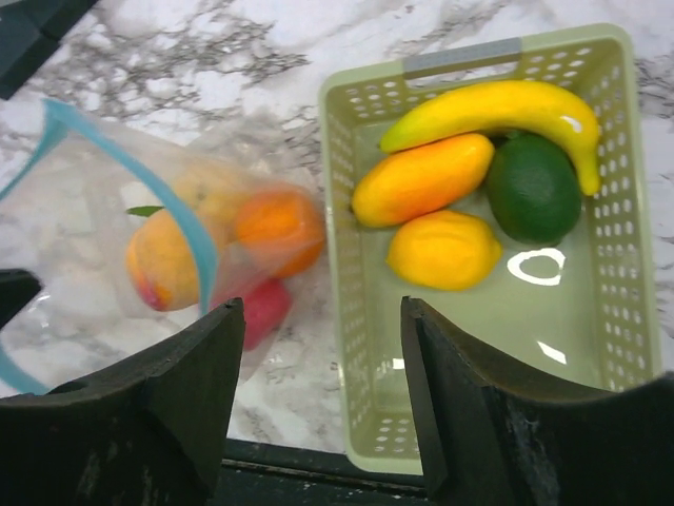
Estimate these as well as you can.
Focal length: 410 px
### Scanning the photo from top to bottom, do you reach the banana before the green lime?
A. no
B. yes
B.

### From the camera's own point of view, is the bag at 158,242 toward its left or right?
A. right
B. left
B.

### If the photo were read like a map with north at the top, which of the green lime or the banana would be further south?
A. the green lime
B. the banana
A.

